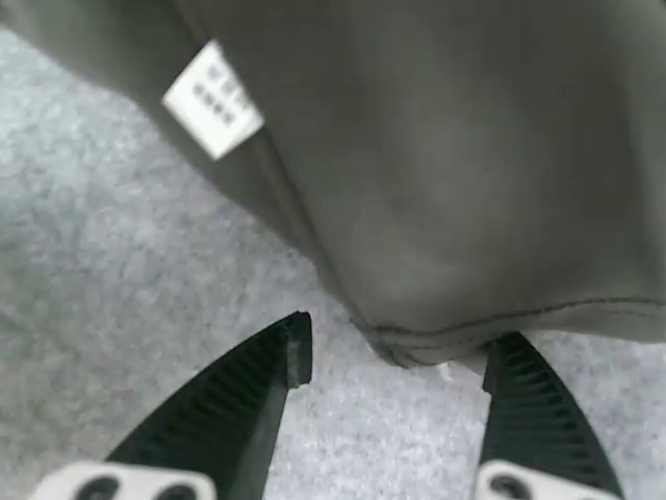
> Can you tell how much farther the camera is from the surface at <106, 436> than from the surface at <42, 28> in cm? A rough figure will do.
6 cm.
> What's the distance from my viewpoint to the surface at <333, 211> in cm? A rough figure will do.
12 cm.
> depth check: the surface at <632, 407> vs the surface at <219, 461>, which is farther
The surface at <632, 407>.
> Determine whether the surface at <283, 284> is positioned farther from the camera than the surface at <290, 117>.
Yes.
